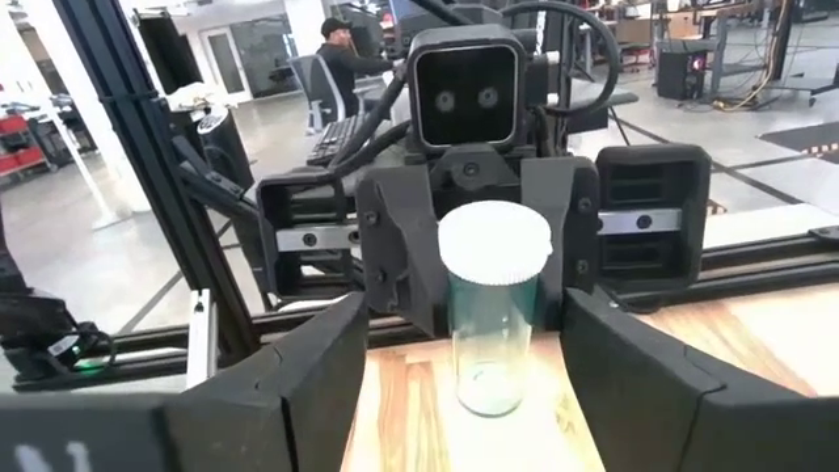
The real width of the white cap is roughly 1.0 inches.
